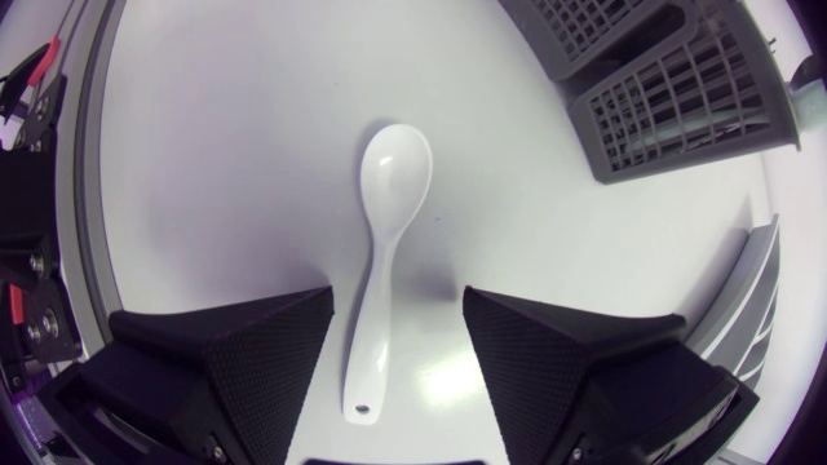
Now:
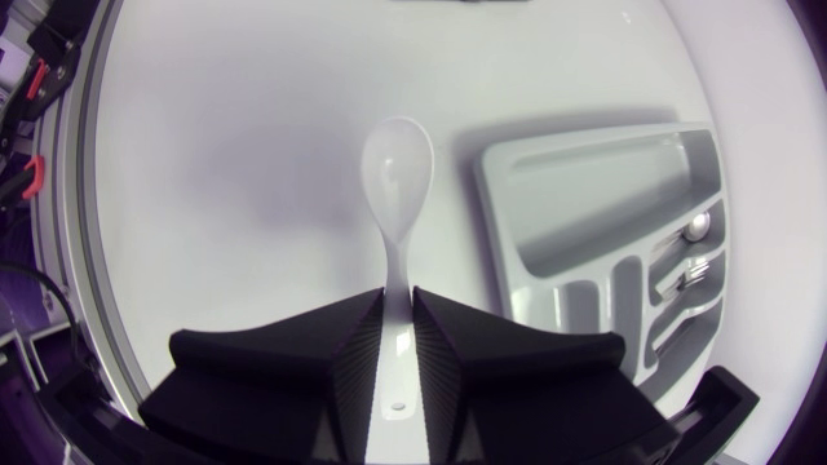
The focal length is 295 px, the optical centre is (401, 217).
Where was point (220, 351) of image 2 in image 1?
on the gripper
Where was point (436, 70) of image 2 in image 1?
[636, 287]
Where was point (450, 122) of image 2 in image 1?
hidden
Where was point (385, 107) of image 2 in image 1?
hidden
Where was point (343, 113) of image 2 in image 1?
hidden
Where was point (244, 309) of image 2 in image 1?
out of view
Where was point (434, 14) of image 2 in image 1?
[633, 200]
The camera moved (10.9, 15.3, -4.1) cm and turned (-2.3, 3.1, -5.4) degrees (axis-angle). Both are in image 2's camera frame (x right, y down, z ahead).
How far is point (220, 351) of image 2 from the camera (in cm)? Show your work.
Match in image 1: it moves with the camera, so can't triangulate
Estimated depth: about 3.8 cm
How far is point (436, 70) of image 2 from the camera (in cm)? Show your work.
Match in image 1: (636, 287)
Lens distortion: too large to triangulate
Estimated depth: about 18.5 cm
